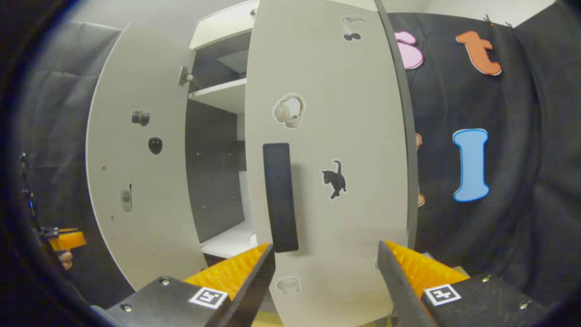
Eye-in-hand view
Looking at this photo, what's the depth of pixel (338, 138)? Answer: 28.8 cm.
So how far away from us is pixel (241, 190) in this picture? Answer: 74.3 cm.
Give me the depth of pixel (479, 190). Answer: 53.0 cm.
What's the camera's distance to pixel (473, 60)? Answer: 48.9 cm.
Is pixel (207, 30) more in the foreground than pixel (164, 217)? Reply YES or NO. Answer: NO.
